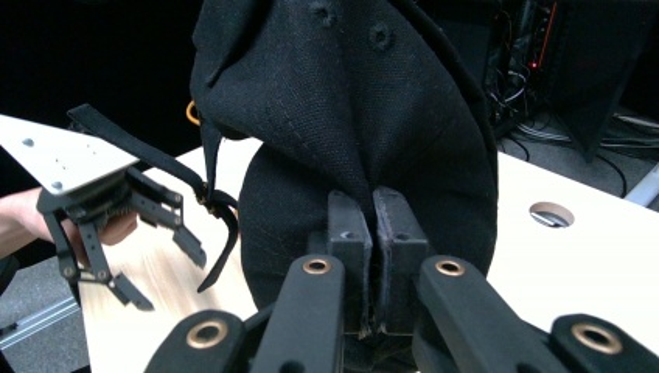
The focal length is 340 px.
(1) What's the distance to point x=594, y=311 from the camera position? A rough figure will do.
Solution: Looks like 13 in.
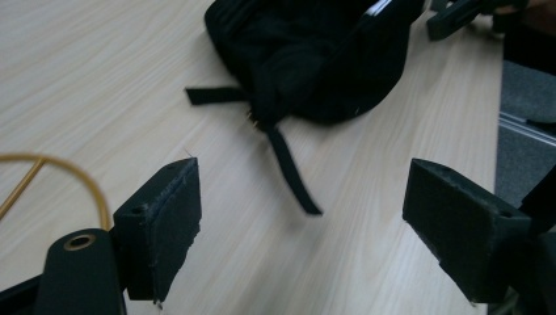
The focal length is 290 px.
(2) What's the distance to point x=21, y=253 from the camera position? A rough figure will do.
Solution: Looks like 7 in.
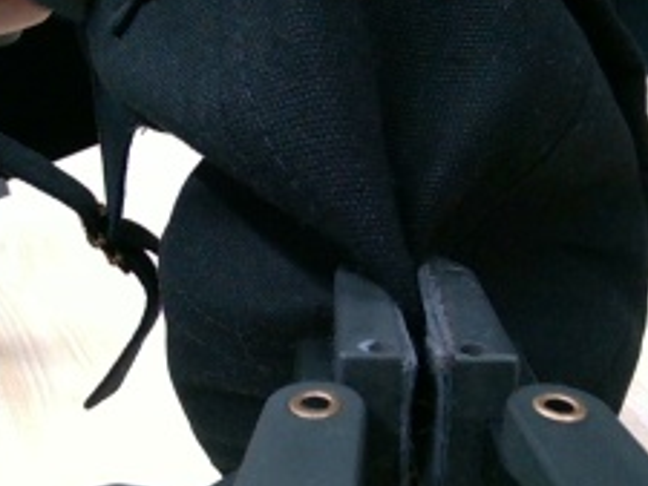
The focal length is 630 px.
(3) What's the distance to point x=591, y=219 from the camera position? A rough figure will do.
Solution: Looks like 5 in.
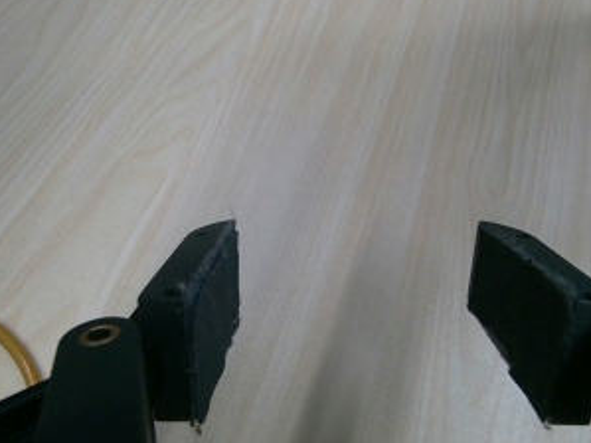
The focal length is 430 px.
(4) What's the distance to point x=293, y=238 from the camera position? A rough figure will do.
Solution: Looks like 8 in.
